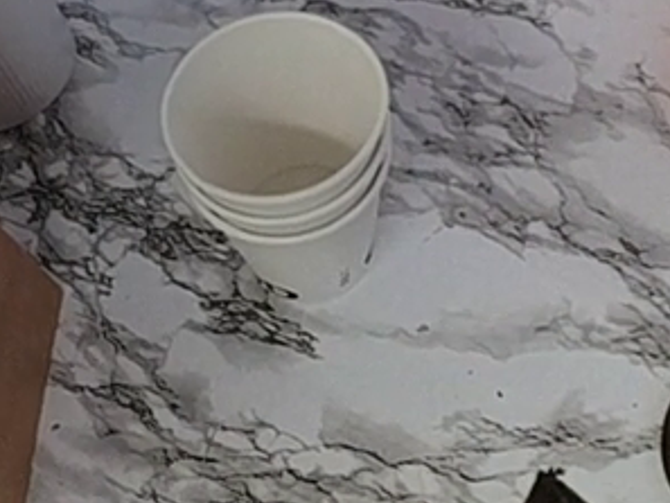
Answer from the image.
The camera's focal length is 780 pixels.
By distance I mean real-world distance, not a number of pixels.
<question>Any idea how far the point at 217,143 is from the point at 452,156?</question>
<answer>159 millimeters</answer>
<question>How far does the camera sit from the cups located at 280,149?</question>
<answer>379 millimeters</answer>
<question>What depth does the camera see the point at 316,136 at?</question>
<answer>374 millimeters</answer>
<question>How far away from the viewer does the point at 283,224 sit?</question>
<answer>293 millimeters</answer>
<question>Please determine how far apart the point at 646,490 and the cups located at 280,149 are.</question>
<answer>250 millimeters</answer>
